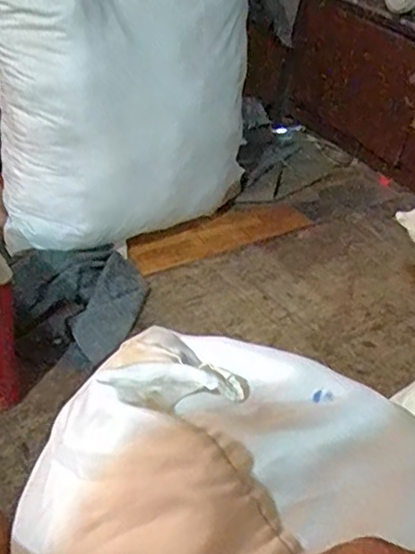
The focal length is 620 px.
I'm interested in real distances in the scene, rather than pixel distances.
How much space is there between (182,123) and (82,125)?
19.9 cm

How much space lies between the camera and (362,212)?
1538 mm

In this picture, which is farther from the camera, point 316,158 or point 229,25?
point 316,158

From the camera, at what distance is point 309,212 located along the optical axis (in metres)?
1.527

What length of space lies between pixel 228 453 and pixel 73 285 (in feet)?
2.953

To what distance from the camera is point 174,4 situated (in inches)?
45.96

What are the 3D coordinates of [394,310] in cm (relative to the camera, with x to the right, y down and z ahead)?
(38.0, 6.8, 127.1)

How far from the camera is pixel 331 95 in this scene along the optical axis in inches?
71.29

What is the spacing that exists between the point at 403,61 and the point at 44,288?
109.5 cm

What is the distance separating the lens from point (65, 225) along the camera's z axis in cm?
115.2

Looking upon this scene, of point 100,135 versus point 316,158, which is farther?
point 316,158

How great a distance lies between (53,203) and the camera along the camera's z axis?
3.673ft

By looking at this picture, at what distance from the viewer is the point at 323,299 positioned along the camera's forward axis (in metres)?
1.286

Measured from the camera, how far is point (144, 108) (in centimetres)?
109.9

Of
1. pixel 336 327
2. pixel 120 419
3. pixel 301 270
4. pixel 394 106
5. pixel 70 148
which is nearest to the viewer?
pixel 120 419

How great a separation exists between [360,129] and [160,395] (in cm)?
159.3

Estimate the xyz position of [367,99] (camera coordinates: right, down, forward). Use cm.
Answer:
(44.4, -49.1, 173.6)

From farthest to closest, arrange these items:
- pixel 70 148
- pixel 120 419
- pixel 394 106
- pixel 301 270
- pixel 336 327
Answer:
pixel 394 106 > pixel 301 270 > pixel 336 327 > pixel 70 148 > pixel 120 419

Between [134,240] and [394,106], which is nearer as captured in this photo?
[134,240]

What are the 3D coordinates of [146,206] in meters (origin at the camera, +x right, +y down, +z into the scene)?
(-0.120, -0.138, 1.213)

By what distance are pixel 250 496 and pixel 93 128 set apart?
90.6 cm

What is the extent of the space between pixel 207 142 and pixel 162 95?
6.96 inches

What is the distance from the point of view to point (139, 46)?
3.663 feet
